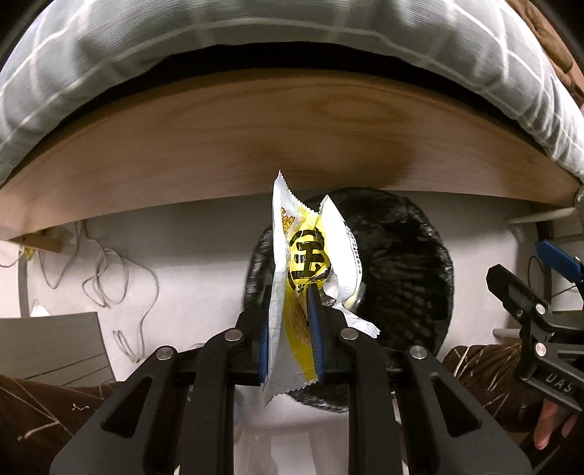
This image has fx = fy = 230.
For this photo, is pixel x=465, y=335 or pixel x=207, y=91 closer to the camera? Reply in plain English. Pixel x=207, y=91, by the look of it.
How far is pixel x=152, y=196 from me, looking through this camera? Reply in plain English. It's about 22.1 centimeters away.
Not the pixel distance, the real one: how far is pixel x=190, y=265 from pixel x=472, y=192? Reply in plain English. It comes to 58.8 centimeters.
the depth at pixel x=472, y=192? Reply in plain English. Close to 27.0 centimeters.
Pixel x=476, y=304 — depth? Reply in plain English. That's 51.3 centimeters.
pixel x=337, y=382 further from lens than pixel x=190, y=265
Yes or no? no
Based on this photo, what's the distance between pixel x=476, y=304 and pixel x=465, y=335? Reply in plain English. Somewhere around 10.7 centimeters.
